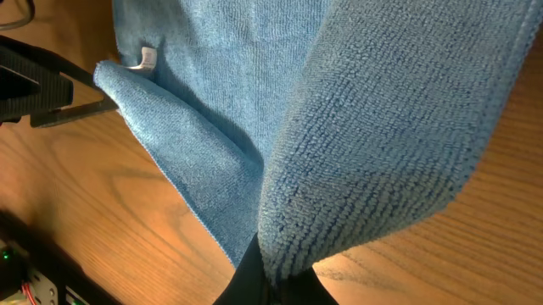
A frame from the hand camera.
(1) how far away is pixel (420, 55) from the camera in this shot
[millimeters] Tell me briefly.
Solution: Pixel (420, 55) is at a depth of 102 millimeters.
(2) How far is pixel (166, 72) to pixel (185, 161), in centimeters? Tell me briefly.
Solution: Pixel (166, 72) and pixel (185, 161) sit about 7.9 centimeters from each other.
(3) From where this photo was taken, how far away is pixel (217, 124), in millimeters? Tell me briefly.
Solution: The camera sees pixel (217, 124) at a depth of 208 millimeters.
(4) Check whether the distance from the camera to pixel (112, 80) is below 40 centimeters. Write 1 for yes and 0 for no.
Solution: 1
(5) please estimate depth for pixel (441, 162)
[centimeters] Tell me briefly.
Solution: Along the camera's viewing axis, pixel (441, 162) is 8.6 centimeters out.
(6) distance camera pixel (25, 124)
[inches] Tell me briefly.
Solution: Pixel (25, 124) appears at a camera distance of 13.6 inches.
